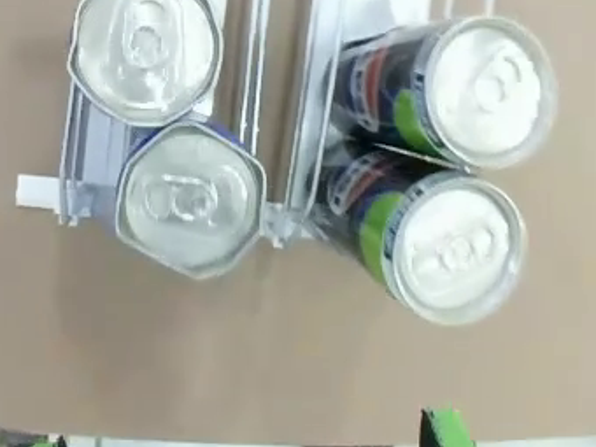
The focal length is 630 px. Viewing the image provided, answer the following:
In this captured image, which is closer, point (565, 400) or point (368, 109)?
point (368, 109)

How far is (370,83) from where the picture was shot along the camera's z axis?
26.4cm

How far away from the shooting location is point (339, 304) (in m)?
0.38

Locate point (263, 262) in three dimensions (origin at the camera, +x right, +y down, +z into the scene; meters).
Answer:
(-0.020, 0.022, 0.367)

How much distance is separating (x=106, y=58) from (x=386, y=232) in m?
0.12

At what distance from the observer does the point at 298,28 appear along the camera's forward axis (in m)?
0.34

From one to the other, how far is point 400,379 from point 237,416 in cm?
10.9

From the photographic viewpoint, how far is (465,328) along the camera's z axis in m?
0.41

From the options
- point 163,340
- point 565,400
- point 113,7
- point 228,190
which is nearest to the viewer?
point 113,7

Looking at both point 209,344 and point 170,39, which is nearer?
point 170,39

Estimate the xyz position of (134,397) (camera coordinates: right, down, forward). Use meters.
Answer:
(-0.099, 0.106, 0.366)

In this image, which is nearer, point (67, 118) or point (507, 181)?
point (67, 118)

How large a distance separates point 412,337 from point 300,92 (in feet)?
0.56

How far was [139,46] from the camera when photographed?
19.4 centimetres

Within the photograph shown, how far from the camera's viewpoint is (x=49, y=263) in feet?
1.11

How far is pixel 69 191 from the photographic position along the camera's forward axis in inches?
12.80

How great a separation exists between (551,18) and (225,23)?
0.21m

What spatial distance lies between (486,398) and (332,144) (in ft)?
0.70

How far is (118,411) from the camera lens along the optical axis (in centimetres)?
36.5

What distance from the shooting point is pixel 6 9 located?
0.31 m

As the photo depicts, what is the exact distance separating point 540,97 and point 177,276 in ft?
0.73

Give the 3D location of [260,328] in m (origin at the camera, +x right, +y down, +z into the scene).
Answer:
(-0.022, 0.063, 0.374)

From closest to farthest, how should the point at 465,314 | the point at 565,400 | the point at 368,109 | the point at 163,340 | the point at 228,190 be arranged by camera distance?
the point at 228,190 → the point at 465,314 → the point at 368,109 → the point at 163,340 → the point at 565,400
